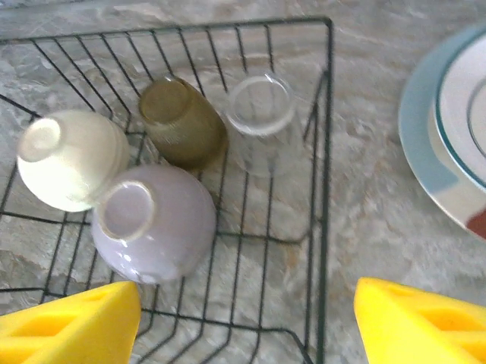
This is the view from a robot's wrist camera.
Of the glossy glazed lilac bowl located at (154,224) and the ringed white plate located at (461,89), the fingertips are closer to the glossy glazed lilac bowl.
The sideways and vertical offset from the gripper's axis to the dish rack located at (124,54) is 17.0 cm left and 5.8 cm up.
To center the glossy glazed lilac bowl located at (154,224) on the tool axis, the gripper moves 7.1 cm left and 5.8 cm down.
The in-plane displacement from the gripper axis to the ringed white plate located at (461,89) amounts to 20.6 cm right and 3.3 cm up.
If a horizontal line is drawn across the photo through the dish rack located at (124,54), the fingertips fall below it.
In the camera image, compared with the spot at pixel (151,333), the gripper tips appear higher.
